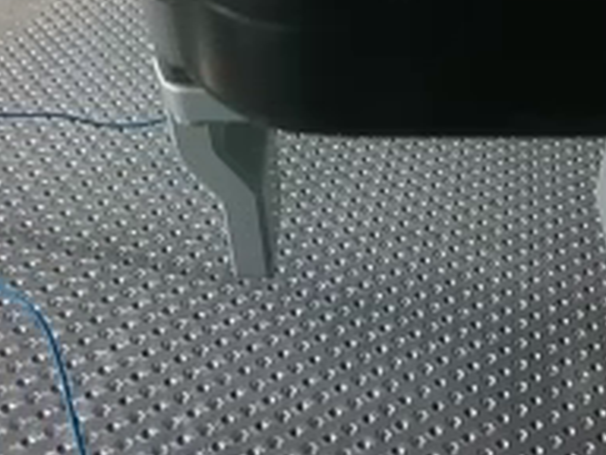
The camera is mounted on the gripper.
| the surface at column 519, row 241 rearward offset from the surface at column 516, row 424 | 0.149 meters. |
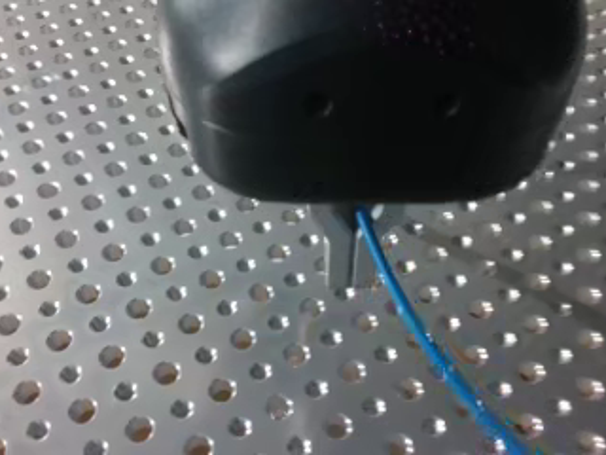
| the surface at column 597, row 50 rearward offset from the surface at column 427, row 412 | 0.132 meters. |
